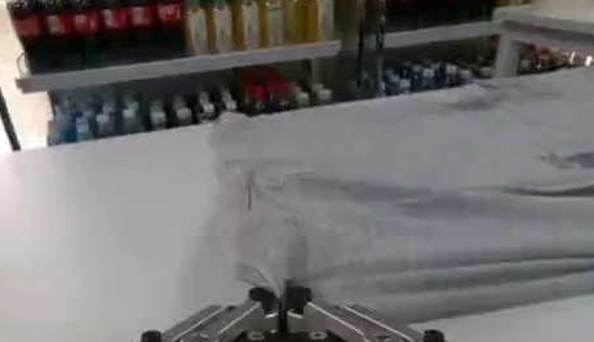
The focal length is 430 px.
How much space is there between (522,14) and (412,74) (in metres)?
0.375

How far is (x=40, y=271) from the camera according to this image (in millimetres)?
247

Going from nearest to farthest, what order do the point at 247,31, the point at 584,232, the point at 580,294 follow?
the point at 580,294 < the point at 584,232 < the point at 247,31

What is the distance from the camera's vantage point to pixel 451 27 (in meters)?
1.337

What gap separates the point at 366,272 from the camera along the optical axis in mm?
237

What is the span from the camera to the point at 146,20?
110.6 centimetres

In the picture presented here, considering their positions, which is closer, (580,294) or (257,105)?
(580,294)

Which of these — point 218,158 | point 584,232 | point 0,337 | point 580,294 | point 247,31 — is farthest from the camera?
point 247,31

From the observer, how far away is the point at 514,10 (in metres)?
1.165

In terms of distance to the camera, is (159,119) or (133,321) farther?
(159,119)

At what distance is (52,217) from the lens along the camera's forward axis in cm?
30.3

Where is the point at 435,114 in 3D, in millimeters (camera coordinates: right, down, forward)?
(141, -58, 458)

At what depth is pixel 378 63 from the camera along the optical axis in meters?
1.212

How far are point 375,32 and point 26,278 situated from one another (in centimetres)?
109.9

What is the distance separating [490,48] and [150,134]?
1.520 metres

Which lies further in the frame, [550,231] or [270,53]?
[270,53]

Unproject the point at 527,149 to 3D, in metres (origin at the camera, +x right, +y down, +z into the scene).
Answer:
(0.190, -0.018, 0.376)

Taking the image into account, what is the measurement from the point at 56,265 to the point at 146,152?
0.168 m

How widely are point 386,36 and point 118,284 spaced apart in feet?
3.964

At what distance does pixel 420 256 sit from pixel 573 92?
0.379m

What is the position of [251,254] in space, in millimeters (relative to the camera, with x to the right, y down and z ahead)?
(-28, 50, 252)

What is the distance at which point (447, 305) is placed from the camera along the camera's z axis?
0.223 m

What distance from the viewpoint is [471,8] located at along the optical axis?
1394 millimetres
